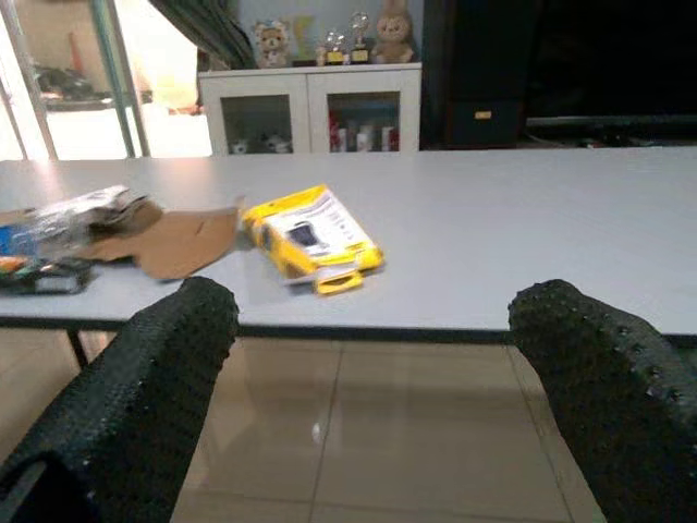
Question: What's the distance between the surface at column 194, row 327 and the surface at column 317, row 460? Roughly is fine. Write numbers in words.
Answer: one hundred six centimetres

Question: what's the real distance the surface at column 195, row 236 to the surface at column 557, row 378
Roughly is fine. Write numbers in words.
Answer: forty-eight centimetres

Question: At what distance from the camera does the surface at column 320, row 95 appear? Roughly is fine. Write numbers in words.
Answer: one hundred thirty-five centimetres

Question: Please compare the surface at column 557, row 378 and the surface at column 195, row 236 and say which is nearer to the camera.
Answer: the surface at column 557, row 378

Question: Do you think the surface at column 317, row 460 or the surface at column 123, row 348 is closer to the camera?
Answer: the surface at column 123, row 348

